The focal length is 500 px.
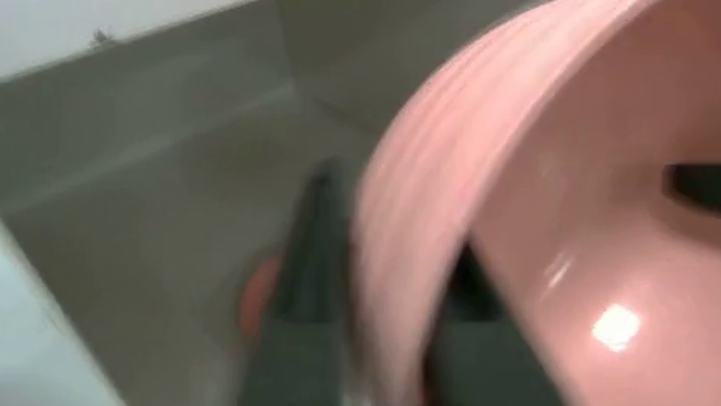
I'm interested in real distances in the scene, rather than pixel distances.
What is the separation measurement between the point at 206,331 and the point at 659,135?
36.7cm

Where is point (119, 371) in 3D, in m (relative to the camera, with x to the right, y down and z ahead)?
(-0.190, 0.134, 0.388)

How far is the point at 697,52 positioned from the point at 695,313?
0.084 m

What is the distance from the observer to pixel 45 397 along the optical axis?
0.407 ft

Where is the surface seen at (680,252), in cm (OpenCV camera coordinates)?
(10.6, 1.6, 17.2)

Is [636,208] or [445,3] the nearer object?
[636,208]

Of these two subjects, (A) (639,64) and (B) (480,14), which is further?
(B) (480,14)

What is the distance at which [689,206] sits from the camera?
0.559 ft

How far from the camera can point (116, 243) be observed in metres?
0.511

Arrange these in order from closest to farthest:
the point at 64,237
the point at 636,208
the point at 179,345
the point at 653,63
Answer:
the point at 653,63 < the point at 636,208 < the point at 179,345 < the point at 64,237

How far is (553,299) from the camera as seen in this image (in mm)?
173

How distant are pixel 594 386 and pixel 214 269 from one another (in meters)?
0.382

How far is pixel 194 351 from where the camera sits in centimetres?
40.5

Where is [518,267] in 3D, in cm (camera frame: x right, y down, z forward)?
(5.1, 2.1, 16.6)

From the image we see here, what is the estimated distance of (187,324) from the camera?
0.426 m

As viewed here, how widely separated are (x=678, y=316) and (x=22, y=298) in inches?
7.50

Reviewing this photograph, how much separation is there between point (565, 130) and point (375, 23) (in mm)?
419

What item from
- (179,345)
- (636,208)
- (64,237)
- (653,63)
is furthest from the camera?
(64,237)

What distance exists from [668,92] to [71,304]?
47.8cm

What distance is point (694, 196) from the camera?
16.1 centimetres

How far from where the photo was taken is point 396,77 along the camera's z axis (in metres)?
0.546

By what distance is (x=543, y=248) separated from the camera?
0.556 ft
